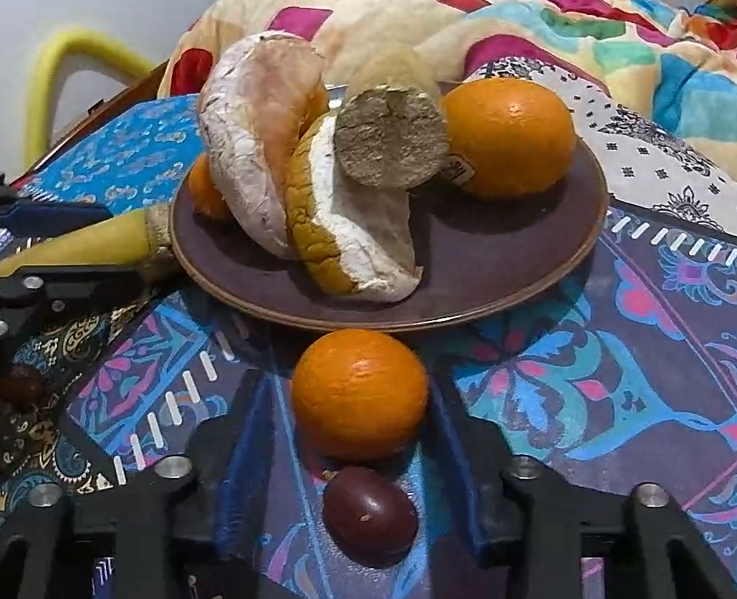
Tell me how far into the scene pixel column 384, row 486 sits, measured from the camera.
Somewhere near 10.4 cm.
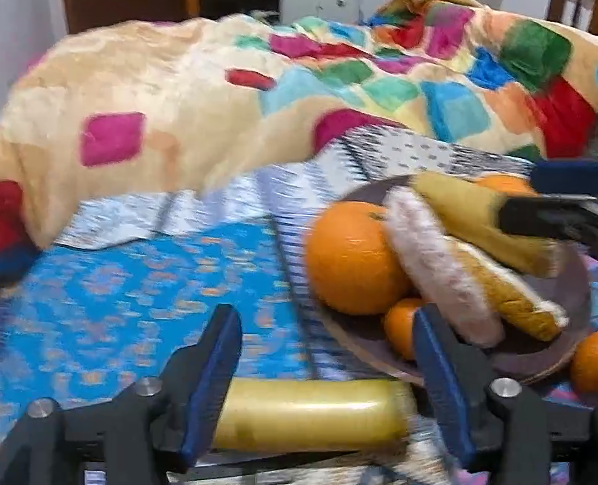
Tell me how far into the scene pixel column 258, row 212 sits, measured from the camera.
Somewhere near 40.2 cm.
